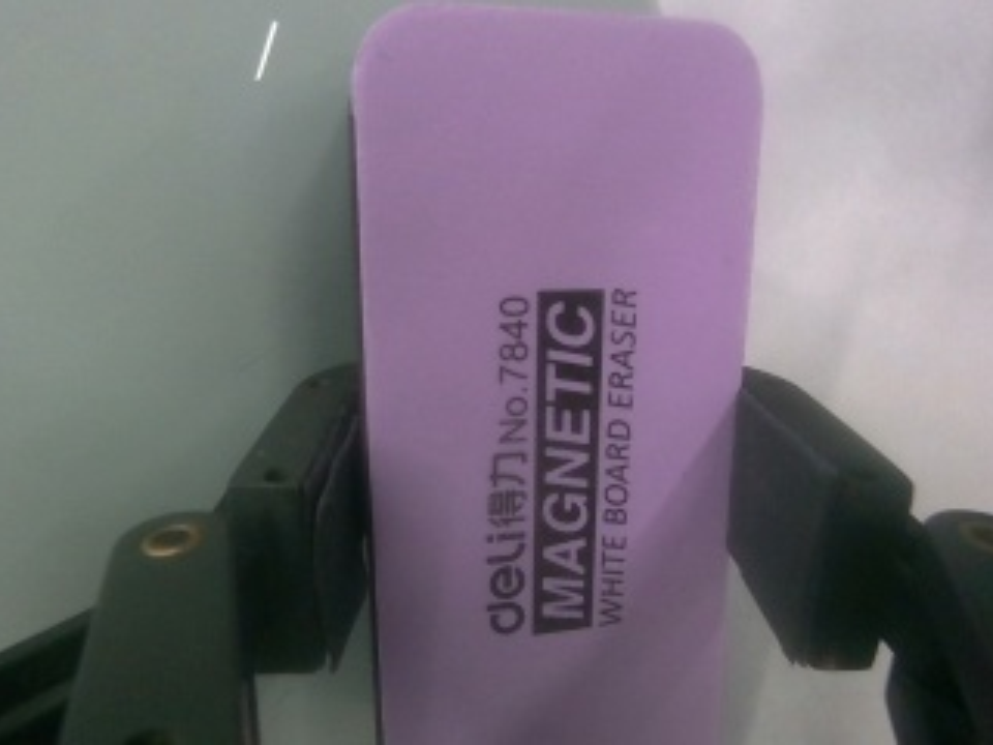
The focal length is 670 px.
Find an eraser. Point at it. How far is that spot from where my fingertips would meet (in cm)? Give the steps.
Where the fingertips would meet: pixel (536, 411), depth ≈ 11.2 cm
Eraser: pixel (560, 125), depth ≈ 7.5 cm
Ahead = object depth - fingertip depth = 7.5 - 11.2 = -3.7 cm
Right of the fingertips ≈ -0.1 cm
Down from the fingertips ≈ -3.4 cm
Total distance = √(ahead² + right² + down²) = √((-3.7)² + (-0.1)² + (-3.4)²) = 5.0 cm
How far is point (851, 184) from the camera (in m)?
0.198
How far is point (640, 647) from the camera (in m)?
0.083
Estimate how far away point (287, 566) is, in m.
0.065
